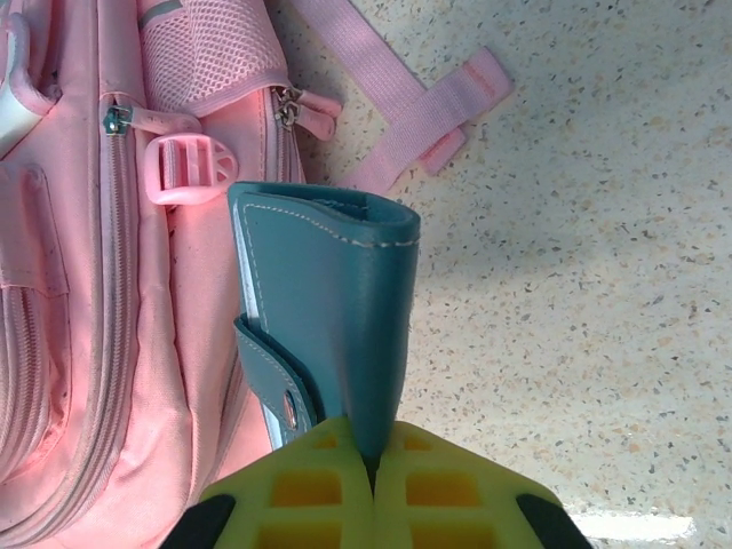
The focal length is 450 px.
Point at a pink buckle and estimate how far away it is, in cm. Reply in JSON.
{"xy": [191, 168], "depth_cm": 20.2}
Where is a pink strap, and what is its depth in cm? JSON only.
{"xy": [469, 92], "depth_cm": 21.7}
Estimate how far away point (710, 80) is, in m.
0.170
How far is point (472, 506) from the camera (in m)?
0.062
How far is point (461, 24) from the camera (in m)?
0.218
